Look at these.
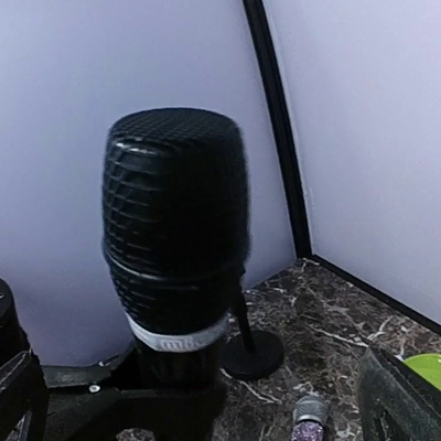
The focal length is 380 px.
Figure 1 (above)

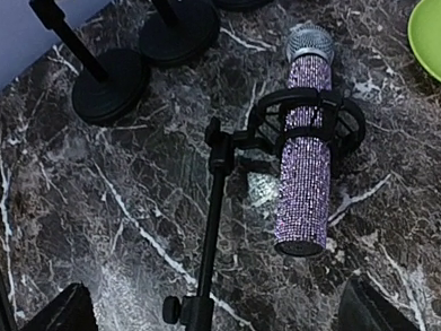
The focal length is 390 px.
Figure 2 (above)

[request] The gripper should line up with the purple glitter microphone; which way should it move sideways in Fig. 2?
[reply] Right
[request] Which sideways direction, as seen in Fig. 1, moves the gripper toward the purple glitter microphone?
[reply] Right
